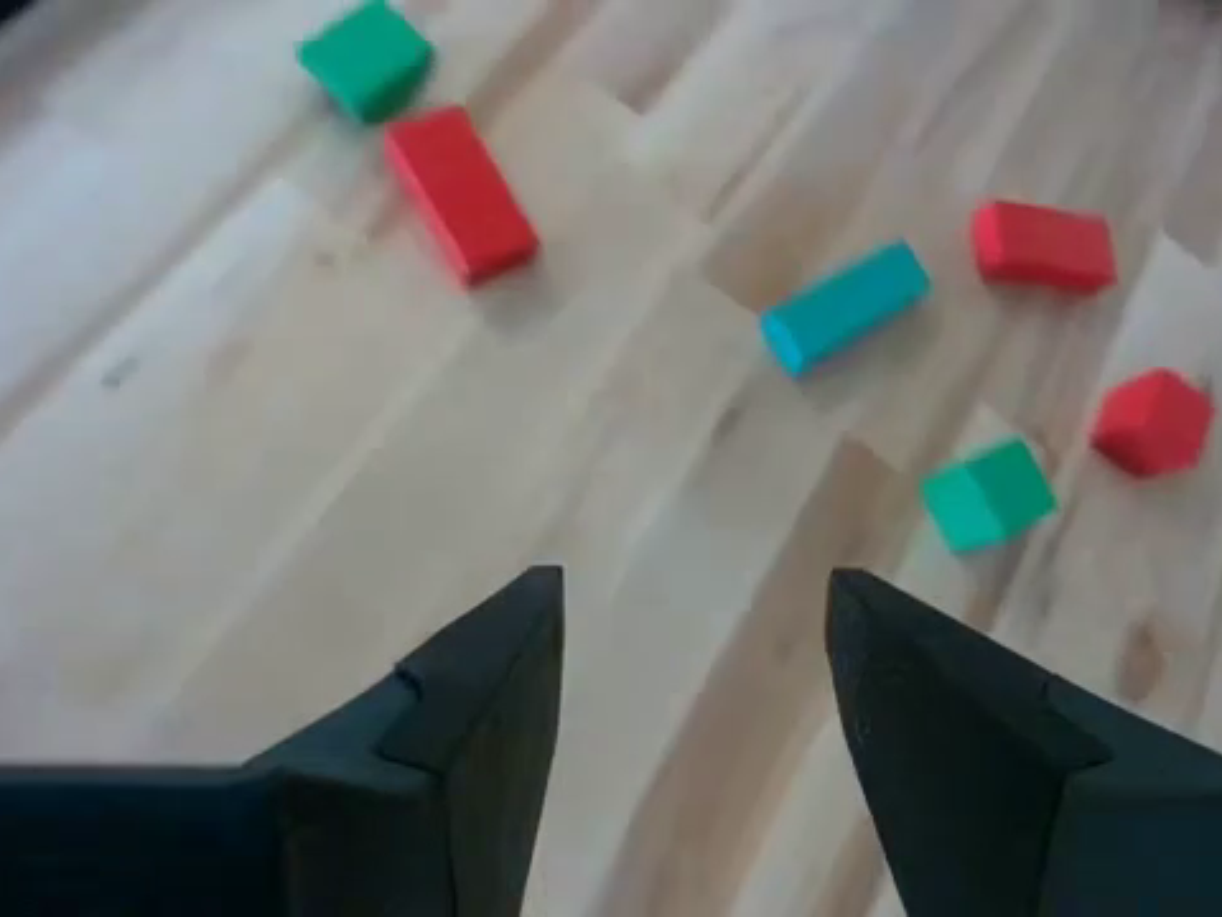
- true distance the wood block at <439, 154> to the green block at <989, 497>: 0.231 m
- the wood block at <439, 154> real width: 0.031 m
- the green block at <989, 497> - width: 0.042 m
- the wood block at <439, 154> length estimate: 0.062 m
